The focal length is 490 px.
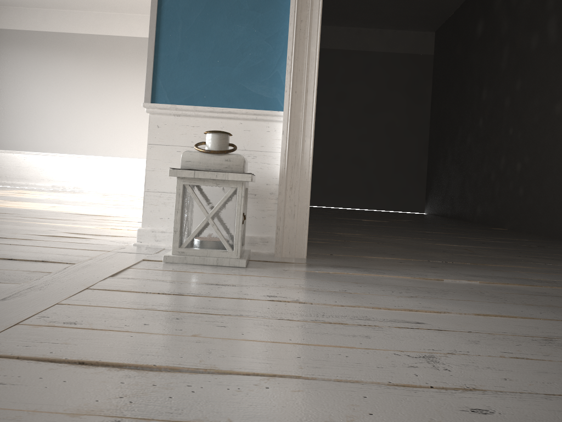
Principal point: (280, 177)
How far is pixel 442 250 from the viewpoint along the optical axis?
2618mm

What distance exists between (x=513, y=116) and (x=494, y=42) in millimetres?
1111

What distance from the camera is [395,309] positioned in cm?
121

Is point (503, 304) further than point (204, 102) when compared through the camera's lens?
No

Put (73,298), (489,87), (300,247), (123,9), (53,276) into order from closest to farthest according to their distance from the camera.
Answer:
(73,298)
(53,276)
(300,247)
(489,87)
(123,9)

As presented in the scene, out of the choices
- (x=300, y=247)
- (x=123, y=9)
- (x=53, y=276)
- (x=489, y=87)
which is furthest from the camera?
(x=123, y=9)

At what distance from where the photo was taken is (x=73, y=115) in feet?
26.5

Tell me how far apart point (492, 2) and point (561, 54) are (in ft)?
6.05

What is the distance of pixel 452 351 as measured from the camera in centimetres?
91

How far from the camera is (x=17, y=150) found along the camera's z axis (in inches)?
318

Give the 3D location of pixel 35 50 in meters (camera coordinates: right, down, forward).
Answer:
(-4.09, -2.12, 8.11)

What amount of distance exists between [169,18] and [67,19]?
7.10m

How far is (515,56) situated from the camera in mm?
5045

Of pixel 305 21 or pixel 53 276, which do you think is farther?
pixel 305 21

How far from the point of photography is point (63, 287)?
121cm

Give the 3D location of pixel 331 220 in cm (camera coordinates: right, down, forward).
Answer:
(47, 40, 453)

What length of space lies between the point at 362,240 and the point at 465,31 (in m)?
4.85

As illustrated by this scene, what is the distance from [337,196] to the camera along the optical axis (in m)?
8.01

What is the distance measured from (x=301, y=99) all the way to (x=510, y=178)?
3.77 metres

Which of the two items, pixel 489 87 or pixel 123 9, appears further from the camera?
pixel 123 9

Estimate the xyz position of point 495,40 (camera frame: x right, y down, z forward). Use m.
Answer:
(2.46, -1.57, 5.57)

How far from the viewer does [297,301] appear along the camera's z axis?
1210 mm

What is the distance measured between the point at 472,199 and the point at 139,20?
594cm
